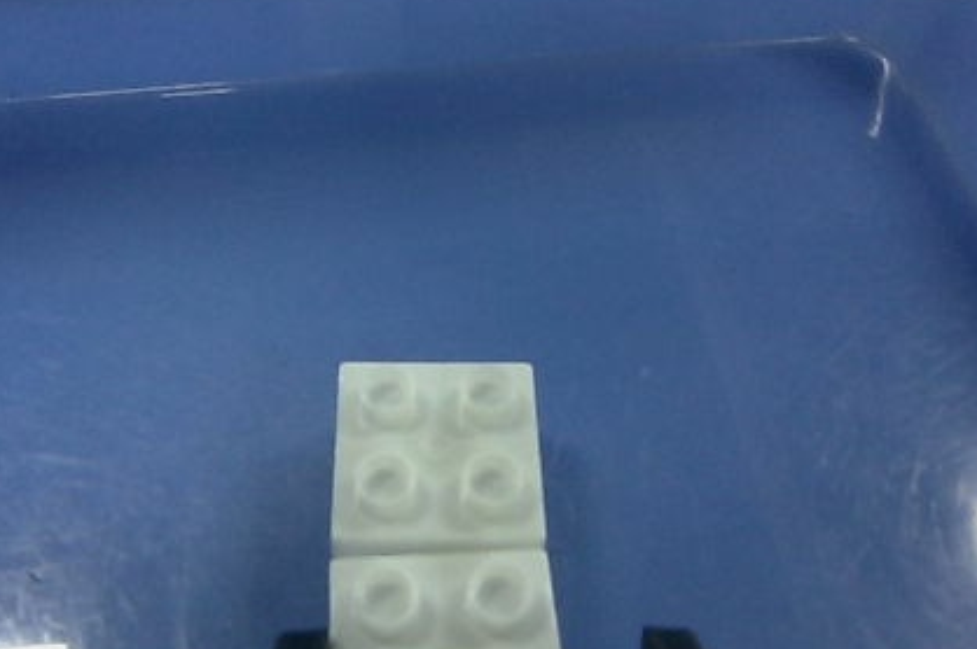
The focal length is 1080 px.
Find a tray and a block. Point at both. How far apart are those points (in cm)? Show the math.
Tray: at (777, 162), depth ≈ 23.6 cm
Block: at (438, 440), depth ≈ 16.9 cm
Gap in the image plane ≈ 9.1 cm
Depth gap = 23.6 − 16.9 = 6.7 cm
Distance = √(gap in the image plane² + depth gap²) = √(9.1² + 6.7²) = 11.3 cm
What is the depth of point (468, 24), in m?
0.248
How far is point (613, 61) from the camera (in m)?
0.256
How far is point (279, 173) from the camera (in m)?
0.233
